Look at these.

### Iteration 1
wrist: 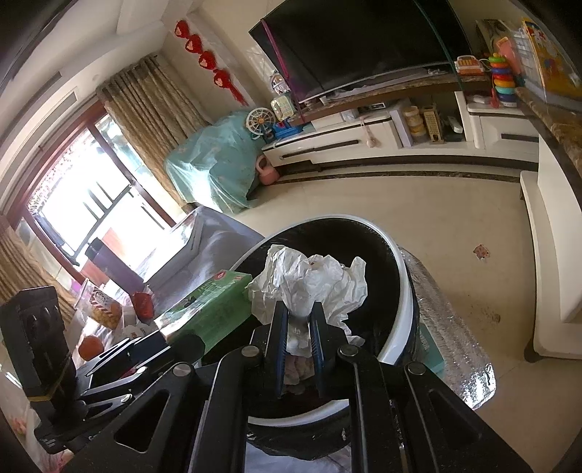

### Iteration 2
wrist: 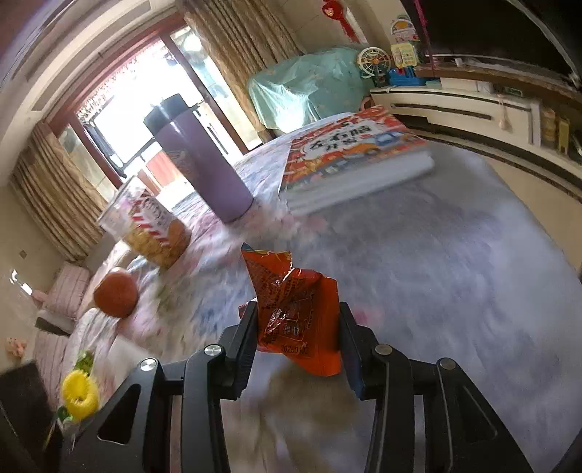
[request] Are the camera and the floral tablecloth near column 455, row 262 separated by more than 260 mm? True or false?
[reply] False
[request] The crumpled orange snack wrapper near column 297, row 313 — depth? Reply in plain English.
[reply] That's 102 mm.
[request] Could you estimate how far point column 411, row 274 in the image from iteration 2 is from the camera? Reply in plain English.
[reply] Roughly 128 mm.
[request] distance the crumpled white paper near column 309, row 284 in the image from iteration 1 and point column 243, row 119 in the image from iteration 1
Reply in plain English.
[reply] Looks like 1971 mm.
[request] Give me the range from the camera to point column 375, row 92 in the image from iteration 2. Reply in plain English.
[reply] About 1238 mm.
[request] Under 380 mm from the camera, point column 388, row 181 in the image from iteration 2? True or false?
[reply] True
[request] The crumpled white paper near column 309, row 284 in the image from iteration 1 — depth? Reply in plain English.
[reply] Depth: 128 mm.
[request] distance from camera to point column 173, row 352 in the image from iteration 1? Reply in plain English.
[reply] Maybe 117 mm.
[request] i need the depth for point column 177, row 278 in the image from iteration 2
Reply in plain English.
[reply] It's about 279 mm away.
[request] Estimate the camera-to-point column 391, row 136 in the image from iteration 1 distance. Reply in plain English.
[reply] Close to 985 mm.
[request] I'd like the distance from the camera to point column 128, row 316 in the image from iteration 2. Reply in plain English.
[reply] Estimated at 295 mm.
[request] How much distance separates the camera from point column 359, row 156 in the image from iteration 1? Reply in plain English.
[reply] 1224 mm or so.
